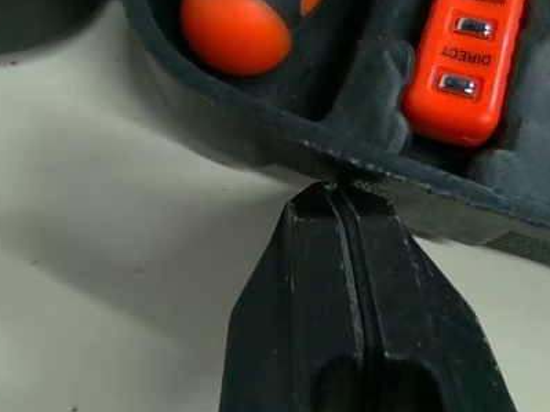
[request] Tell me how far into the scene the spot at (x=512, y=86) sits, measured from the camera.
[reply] Depth: 0.096 meters.
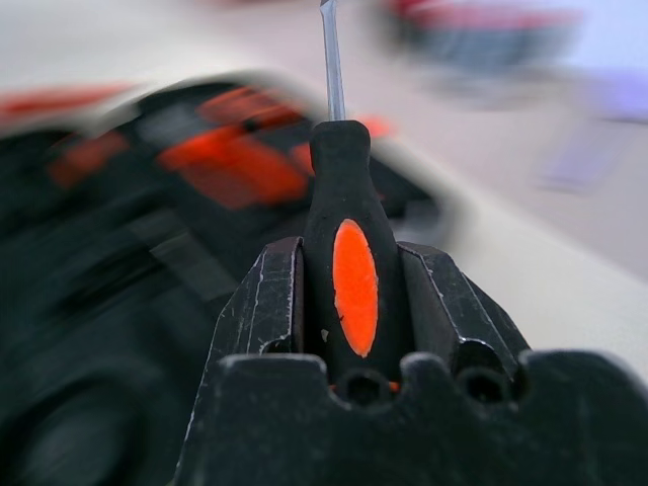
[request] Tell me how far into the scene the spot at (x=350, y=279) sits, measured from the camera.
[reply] Depth: 0.082 meters.
